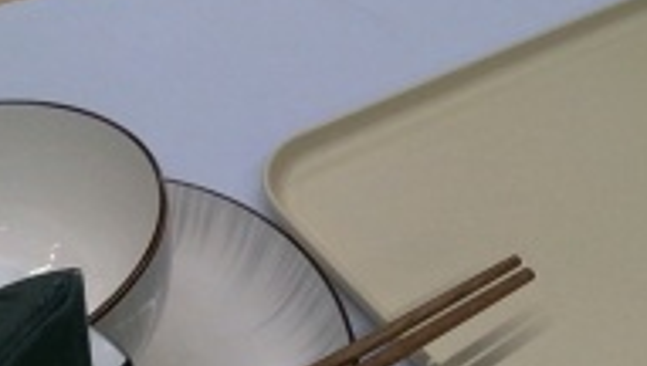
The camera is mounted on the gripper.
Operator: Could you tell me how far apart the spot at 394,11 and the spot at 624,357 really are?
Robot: 25.2cm
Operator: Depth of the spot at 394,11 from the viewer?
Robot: 43.9cm
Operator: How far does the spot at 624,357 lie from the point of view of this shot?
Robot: 25.5cm
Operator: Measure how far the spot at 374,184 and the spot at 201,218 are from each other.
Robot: 8.4cm
